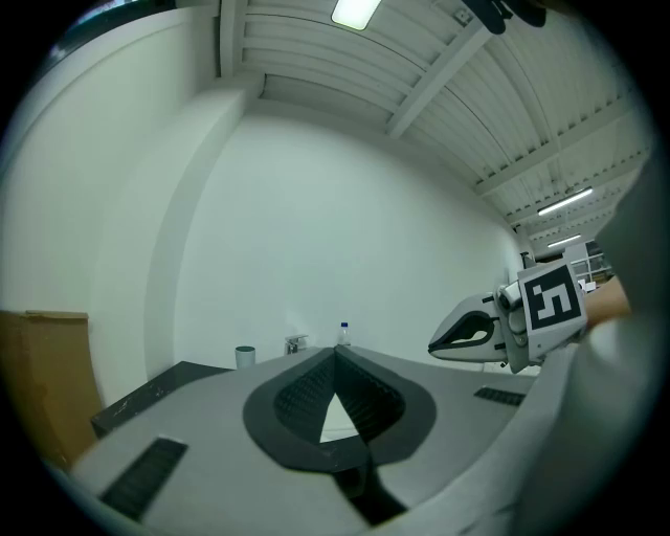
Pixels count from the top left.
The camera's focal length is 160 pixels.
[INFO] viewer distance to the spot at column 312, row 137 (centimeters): 108.8
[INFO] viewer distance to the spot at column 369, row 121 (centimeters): 142.9
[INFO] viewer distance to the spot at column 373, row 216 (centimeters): 110.4
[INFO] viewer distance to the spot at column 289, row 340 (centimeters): 69.0
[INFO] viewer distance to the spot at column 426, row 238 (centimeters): 126.5
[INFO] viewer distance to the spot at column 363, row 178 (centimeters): 116.1
